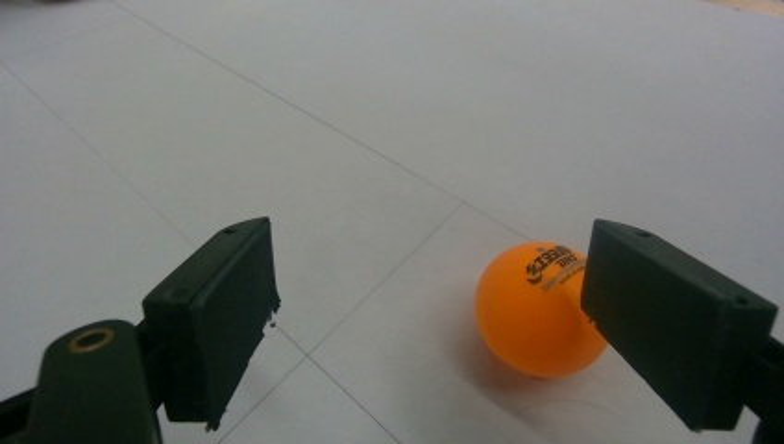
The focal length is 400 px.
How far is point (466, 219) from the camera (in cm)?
17.4
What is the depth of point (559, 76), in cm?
24.5
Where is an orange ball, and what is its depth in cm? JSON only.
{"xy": [537, 330], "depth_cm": 10.6}
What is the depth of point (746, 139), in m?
0.205
